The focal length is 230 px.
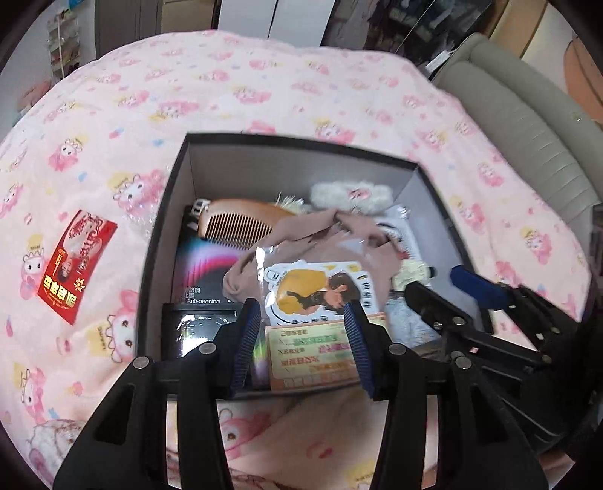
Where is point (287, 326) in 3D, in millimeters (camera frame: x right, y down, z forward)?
(-10, 64, 175)

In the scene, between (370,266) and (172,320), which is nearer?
(172,320)

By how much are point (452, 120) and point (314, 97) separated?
1.476 feet

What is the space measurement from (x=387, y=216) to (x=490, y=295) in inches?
7.31

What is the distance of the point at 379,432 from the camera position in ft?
0.524

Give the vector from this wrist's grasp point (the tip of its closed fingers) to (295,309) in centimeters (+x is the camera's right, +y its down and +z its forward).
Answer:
(-0.3, 1.6, 5.0)

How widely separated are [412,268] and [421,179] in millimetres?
129

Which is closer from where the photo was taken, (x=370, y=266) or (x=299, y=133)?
(x=370, y=266)

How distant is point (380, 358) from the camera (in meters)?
0.074

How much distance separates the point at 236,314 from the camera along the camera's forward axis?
0.566 feet

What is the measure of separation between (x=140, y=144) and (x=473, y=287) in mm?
469

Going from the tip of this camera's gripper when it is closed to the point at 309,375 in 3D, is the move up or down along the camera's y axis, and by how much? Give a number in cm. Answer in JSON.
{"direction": "down", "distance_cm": 6.7}

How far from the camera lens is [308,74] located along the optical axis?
1.834 feet

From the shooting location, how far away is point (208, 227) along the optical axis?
21.2 cm

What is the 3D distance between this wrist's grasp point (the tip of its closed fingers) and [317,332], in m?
0.059

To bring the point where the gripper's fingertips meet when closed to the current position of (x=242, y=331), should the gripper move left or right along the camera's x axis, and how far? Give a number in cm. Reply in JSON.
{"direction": "left", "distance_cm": 2.4}

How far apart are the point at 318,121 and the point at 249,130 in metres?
0.154

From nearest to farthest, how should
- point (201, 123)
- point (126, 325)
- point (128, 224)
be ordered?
point (126, 325)
point (128, 224)
point (201, 123)

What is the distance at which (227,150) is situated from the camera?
22.5cm

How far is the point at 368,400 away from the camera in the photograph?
182mm

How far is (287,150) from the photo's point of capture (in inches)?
9.42

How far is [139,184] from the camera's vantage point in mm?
257

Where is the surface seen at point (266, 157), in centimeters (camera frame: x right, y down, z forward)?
(-3.8, -9.8, 24.2)

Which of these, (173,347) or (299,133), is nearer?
(173,347)

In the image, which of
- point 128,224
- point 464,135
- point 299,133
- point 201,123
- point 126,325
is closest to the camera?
point 126,325

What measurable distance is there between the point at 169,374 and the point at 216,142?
220mm

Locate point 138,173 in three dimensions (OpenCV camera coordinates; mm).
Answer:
(-233, -105, 264)
